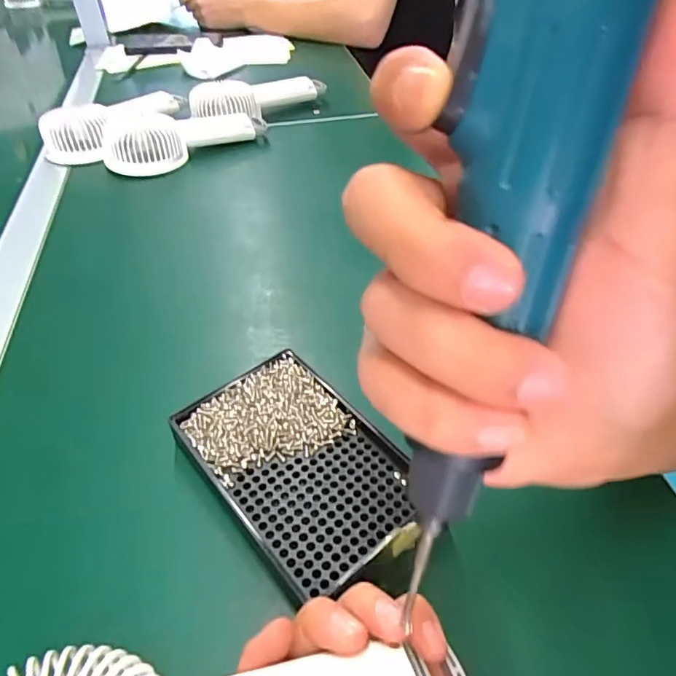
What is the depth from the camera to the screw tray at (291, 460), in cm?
28.3
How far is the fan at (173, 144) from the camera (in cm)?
58.4
